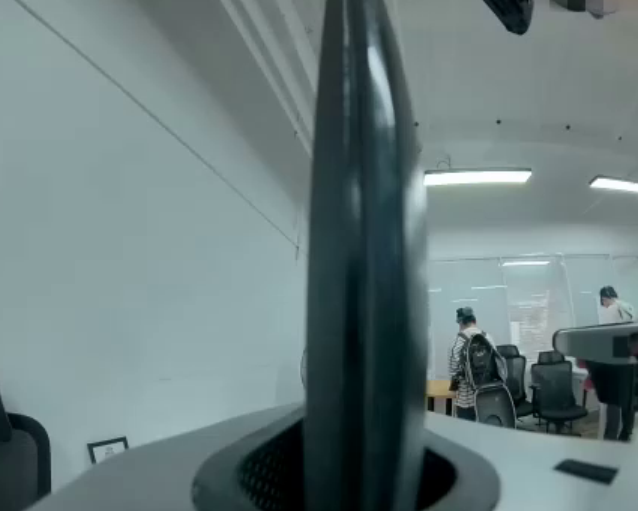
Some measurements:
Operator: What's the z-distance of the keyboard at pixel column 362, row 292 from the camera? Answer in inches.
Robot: About 2.5 inches
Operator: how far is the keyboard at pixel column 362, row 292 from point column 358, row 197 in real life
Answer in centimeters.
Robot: About 2.9 centimeters
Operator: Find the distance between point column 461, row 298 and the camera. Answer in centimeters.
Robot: About 265.7 centimeters
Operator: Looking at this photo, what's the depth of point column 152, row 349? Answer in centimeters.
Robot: About 73.5 centimeters
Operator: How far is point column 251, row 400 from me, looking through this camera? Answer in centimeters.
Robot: About 122.0 centimeters
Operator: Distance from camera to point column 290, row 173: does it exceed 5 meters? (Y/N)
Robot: N
